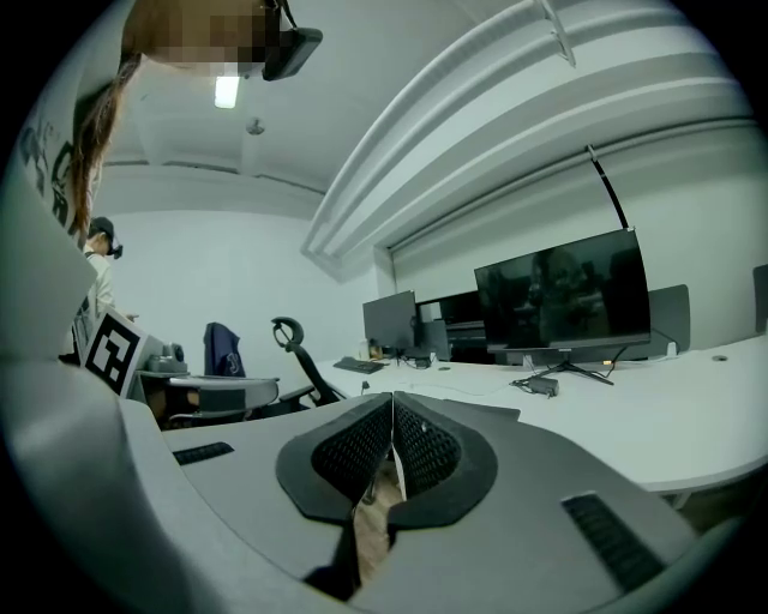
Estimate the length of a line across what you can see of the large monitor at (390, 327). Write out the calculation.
True size ≈ 34.5 cm
Endpoints: (388, 298), (393, 348)
Apparent size = √((393 - 388)² + (348 - 298)²) = 50 px
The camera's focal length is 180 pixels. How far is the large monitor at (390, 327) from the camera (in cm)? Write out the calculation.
Depth = focal length × true size / apparent size = 180 × 34.5 / 50 = 124.2 cm
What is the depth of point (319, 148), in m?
1.69
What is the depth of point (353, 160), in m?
0.88
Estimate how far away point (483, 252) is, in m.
1.06
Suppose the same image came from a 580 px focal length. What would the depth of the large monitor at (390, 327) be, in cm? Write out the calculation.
Depth = focal length × true size / apparent size = 580 × 34.5 / 50 = 400.2 cm
